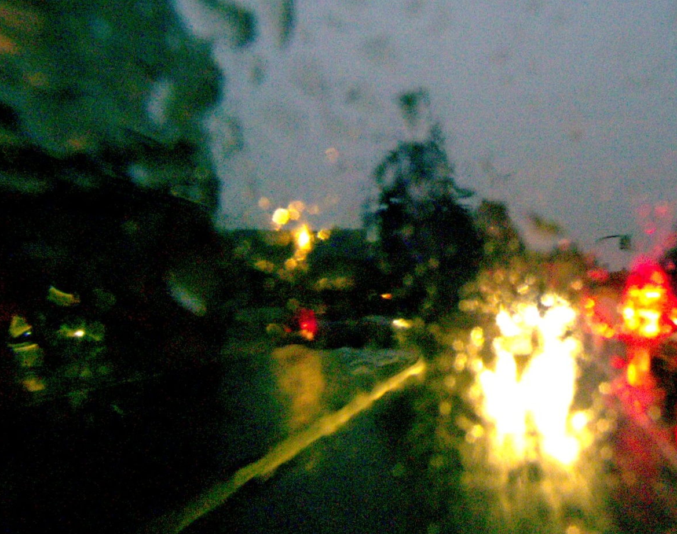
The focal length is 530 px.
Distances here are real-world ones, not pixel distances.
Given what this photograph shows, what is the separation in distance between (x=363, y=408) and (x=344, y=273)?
107 feet

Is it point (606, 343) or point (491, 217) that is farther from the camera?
point (491, 217)

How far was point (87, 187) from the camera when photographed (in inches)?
361

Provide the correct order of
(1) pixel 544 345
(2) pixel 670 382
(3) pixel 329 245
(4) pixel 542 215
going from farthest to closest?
1. (3) pixel 329 245
2. (4) pixel 542 215
3. (1) pixel 544 345
4. (2) pixel 670 382

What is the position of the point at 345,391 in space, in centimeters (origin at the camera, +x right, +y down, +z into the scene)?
(16, 204, 880)

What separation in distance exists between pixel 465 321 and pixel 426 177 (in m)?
9.94

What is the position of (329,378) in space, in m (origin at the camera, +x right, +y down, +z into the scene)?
(-0.10, 2.09, 10.13)

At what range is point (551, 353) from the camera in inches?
573

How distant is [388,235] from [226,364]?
78.7 ft

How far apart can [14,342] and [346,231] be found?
5464 cm

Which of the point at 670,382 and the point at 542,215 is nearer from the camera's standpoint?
the point at 670,382

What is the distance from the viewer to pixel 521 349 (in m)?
14.8

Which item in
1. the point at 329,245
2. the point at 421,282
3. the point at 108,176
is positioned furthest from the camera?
the point at 329,245

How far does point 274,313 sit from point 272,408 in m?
40.7

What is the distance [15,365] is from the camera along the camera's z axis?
797 centimetres

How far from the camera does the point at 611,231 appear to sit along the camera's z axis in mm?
37112

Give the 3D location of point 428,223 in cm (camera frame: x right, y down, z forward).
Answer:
(547, -259, 3116)

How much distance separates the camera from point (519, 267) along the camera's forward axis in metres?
52.2

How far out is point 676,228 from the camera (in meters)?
31.9

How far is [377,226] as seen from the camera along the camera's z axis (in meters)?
33.5

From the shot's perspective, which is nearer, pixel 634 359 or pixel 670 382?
pixel 670 382

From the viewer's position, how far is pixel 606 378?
29.4 feet

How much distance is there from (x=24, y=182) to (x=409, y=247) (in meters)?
25.5
